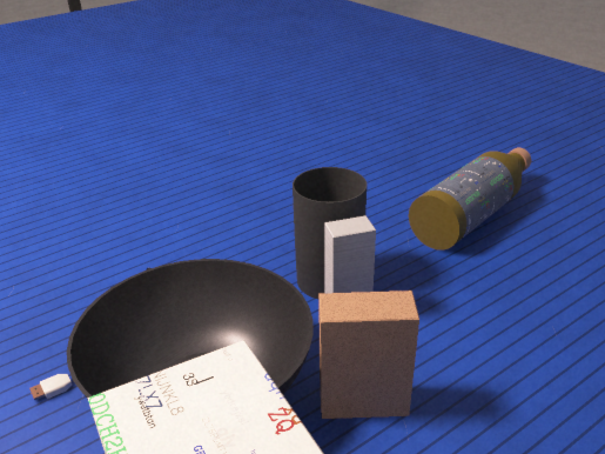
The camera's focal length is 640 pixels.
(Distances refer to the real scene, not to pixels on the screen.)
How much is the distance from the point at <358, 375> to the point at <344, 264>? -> 4.7 inches
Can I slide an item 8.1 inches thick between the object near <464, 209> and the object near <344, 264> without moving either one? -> no
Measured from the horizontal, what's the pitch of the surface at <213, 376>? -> 0°
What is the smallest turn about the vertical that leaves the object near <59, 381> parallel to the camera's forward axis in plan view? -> 57°
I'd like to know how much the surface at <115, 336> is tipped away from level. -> 56°
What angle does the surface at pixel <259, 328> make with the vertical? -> 44°
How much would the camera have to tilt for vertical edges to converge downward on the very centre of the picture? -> 58°
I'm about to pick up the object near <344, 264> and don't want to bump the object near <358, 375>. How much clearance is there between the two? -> 3.2 inches
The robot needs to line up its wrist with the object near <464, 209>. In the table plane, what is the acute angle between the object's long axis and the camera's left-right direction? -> 48°
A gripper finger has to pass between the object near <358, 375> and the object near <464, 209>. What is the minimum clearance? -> 7.9 inches
